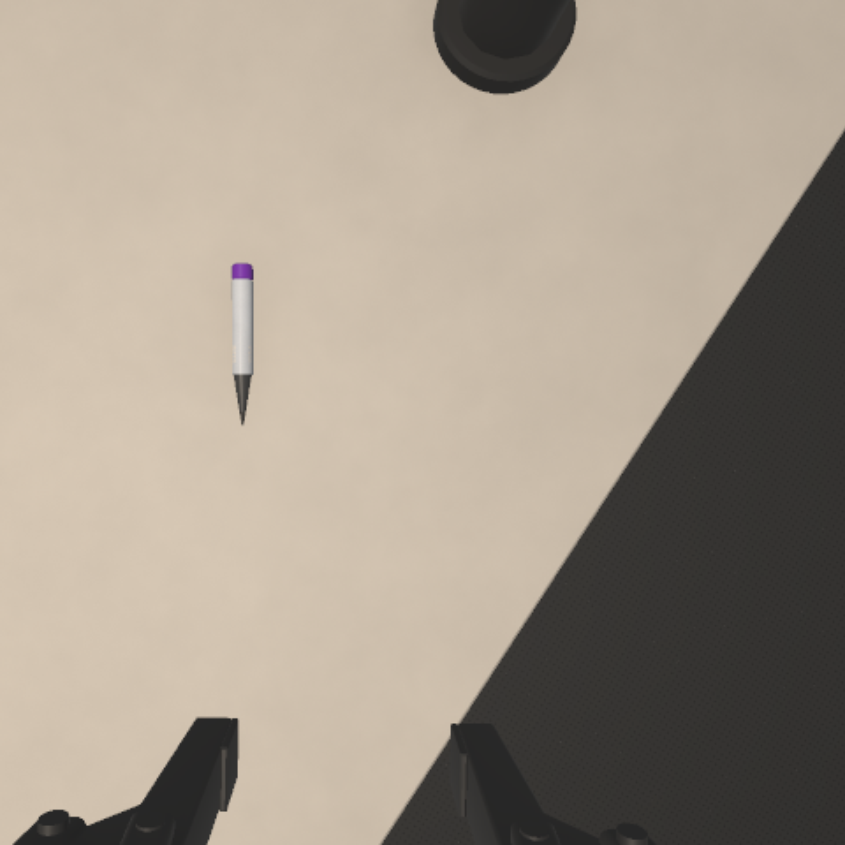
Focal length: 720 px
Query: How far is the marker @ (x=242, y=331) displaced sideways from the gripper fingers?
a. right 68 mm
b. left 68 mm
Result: b
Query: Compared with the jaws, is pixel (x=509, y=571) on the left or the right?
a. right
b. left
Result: a
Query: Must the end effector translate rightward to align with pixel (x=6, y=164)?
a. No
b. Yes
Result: a
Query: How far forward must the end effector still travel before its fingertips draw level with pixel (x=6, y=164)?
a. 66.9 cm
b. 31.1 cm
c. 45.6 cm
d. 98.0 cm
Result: b
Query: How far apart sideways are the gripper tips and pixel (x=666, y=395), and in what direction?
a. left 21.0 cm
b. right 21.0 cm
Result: b
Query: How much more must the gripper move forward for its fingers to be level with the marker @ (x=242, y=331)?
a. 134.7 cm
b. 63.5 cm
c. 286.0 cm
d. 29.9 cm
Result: d
